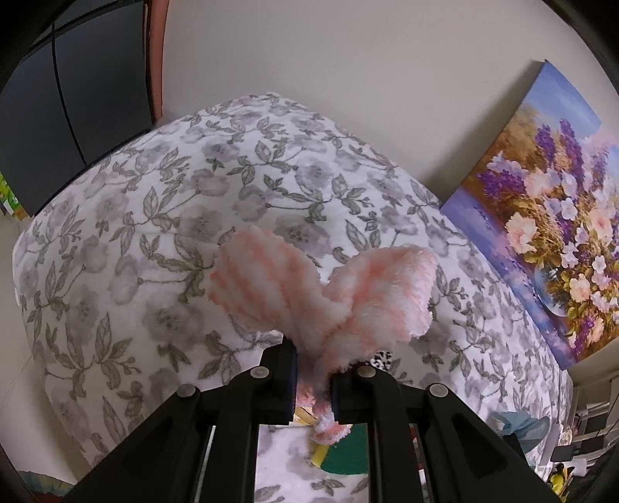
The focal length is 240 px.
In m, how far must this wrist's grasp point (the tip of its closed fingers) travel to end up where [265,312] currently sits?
0.04

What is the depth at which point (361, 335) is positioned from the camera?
8.2 centimetres

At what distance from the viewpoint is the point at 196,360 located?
8.02 inches

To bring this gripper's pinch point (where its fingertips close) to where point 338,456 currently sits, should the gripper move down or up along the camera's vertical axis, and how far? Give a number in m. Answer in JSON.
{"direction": "down", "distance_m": 0.135}

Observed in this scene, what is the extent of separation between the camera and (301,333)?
92mm

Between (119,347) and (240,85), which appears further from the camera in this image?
(240,85)

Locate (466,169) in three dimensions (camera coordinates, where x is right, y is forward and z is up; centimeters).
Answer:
(32.0, 37.5, 19.5)

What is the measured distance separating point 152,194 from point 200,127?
0.18 m

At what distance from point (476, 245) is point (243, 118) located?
20.86 inches

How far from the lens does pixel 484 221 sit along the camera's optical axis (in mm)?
350

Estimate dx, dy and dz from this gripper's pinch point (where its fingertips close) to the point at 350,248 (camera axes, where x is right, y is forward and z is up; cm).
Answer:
(5.5, 17.7, 5.7)

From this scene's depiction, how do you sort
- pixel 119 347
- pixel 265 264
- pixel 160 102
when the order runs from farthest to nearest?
1. pixel 160 102
2. pixel 119 347
3. pixel 265 264

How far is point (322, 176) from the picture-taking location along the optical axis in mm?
361

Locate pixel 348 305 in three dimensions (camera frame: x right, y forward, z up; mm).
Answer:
(16, 91, -16)

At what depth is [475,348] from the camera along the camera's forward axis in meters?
0.28

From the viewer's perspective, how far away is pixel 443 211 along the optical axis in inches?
15.62

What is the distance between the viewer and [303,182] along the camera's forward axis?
0.35m

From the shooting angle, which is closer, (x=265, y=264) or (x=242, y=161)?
(x=265, y=264)

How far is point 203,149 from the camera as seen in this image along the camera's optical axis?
338 mm

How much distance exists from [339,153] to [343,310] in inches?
15.37

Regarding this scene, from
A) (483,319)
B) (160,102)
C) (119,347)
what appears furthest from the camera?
(160,102)

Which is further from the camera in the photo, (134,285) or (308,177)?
(308,177)

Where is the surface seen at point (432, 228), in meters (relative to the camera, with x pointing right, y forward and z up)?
(0.215, 0.369, 0.065)

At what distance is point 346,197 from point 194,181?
231mm

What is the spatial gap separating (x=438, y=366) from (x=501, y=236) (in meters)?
0.28

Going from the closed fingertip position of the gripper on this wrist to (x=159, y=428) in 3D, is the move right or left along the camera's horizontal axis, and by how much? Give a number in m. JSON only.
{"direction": "left", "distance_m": 0.043}
